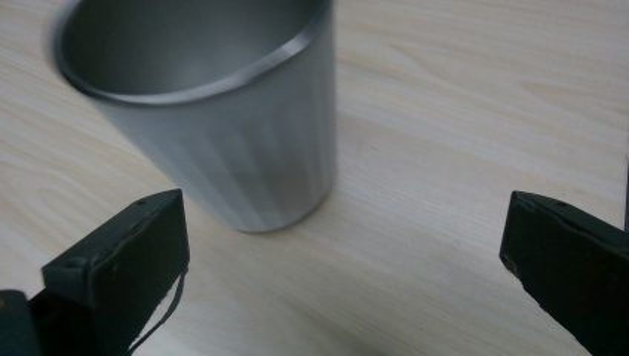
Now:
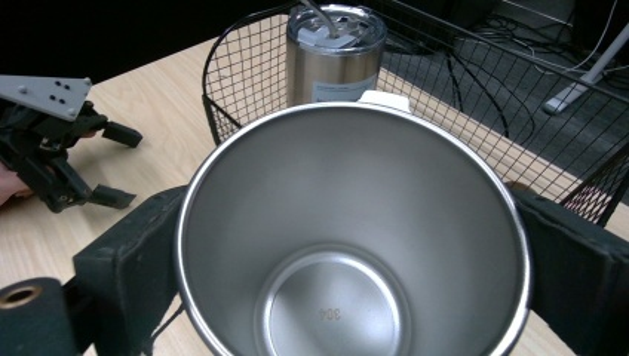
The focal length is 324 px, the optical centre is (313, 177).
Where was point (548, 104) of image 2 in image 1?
out of view
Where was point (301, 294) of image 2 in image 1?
out of view
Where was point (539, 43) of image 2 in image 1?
out of view
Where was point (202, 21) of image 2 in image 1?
out of view
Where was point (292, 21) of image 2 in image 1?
out of view
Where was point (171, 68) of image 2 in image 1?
out of view
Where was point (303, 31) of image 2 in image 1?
out of view
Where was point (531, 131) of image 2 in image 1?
out of view
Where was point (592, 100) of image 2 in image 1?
out of view
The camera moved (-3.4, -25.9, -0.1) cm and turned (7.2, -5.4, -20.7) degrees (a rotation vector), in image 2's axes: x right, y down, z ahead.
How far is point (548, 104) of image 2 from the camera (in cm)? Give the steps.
Match in image 1: out of view, so can't triangulate
Depth by eye ~ 146.6 cm
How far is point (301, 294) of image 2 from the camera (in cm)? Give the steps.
Match in image 1: out of view, so can't triangulate
Depth by eye ~ 11.2 cm
